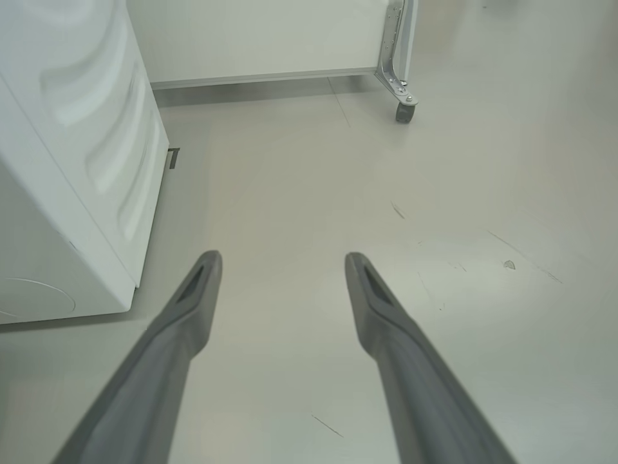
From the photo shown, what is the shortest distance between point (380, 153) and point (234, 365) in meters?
0.486

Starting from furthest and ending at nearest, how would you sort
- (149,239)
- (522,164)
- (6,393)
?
1. (522,164)
2. (149,239)
3. (6,393)

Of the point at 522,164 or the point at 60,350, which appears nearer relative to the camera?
the point at 60,350

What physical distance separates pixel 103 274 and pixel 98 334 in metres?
0.111

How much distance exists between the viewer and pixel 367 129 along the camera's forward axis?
0.717m

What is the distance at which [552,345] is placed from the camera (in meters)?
0.408

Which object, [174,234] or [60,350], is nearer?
[60,350]

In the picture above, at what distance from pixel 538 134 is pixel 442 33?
673mm

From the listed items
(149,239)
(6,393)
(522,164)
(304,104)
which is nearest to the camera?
(6,393)

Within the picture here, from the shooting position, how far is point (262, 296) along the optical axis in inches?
16.67

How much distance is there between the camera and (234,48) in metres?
0.657

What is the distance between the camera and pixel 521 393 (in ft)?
1.206

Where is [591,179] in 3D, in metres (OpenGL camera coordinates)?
(0.514, 0.096, -0.628)

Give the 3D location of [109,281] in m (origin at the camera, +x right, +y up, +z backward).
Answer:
(-0.218, -0.055, -0.322)

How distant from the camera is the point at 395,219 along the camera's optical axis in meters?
0.534

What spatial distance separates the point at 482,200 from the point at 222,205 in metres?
0.442

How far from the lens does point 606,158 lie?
0.679 m

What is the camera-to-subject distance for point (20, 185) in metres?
0.208

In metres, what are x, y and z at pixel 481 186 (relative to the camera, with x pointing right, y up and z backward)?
(0.303, 0.081, -0.600)

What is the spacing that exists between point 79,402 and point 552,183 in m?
0.796

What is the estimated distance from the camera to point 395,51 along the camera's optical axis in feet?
2.477

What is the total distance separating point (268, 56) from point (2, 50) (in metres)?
0.576

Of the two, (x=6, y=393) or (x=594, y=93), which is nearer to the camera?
(x=6, y=393)
